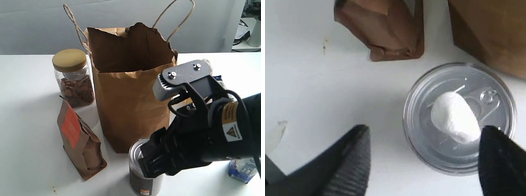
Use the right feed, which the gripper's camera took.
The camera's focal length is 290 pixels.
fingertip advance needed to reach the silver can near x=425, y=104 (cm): 8
